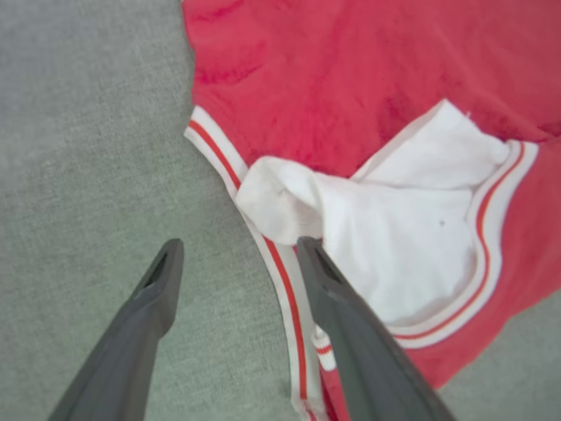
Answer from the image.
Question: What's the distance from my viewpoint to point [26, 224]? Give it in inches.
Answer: 4.9 in

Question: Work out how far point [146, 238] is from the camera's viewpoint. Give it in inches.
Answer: 5.3 in

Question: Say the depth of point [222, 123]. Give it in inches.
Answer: 5.3 in

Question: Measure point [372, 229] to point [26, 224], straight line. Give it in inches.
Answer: 6.6 in

